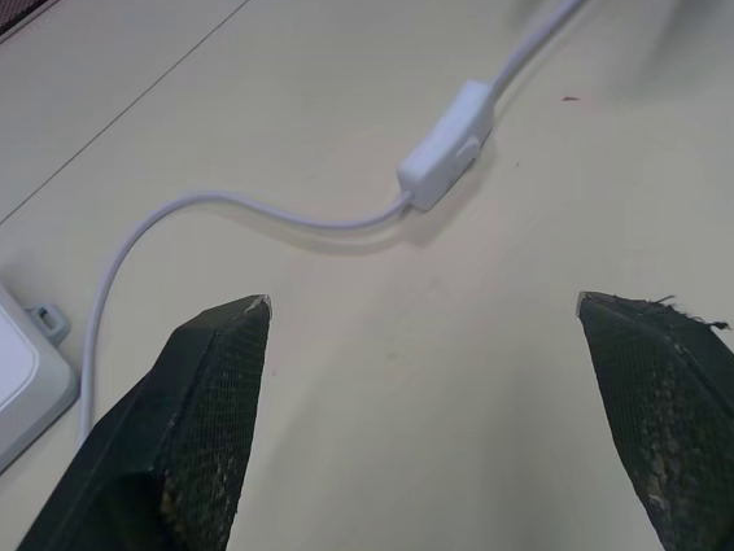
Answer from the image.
What distance separates the switch seen at <446, 148> from the camera in inches? Leave out the unit. 7.9
Is the spot at pixel <16, 361> set back farther from the camera than the spot at pixel <70, 191>? True or false? false
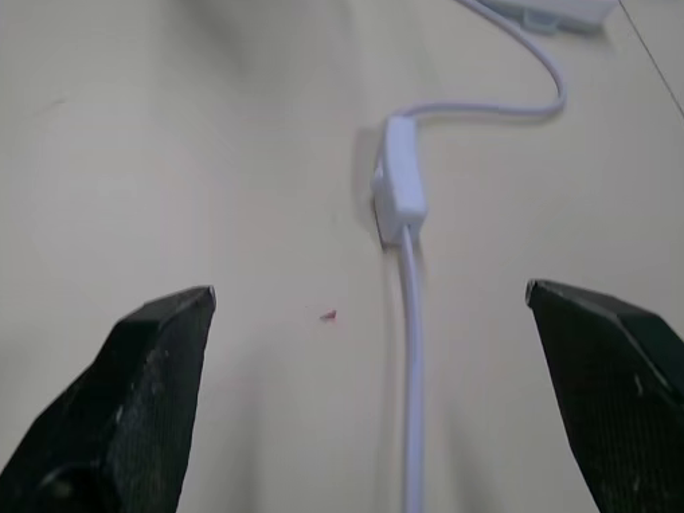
What distance separates the switch seen at <402, 180> from the camera in inches? Leave out the unit. 8.3
Is the spot at pixel <31, 304> set back farther from the camera than the spot at pixel <661, 34>? True or false? false
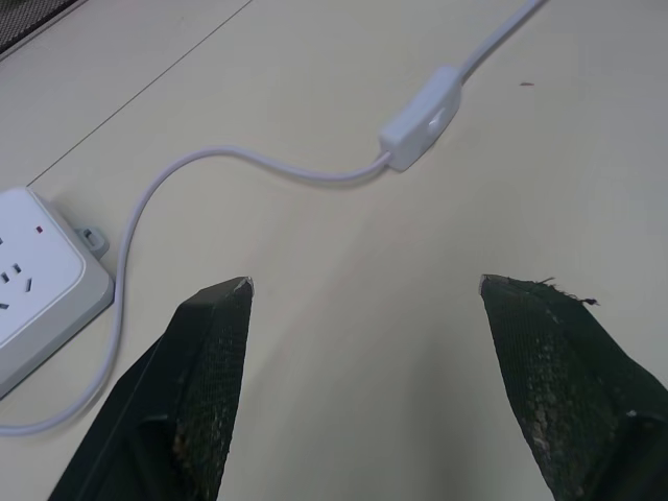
What distance separates the switch seen at <421, 118> from the camera in inches? Leave out the unit. 8.0
Is the spot at pixel <39, 28> set back farther from the camera than the spot at pixel <424, 436>? True or false? true
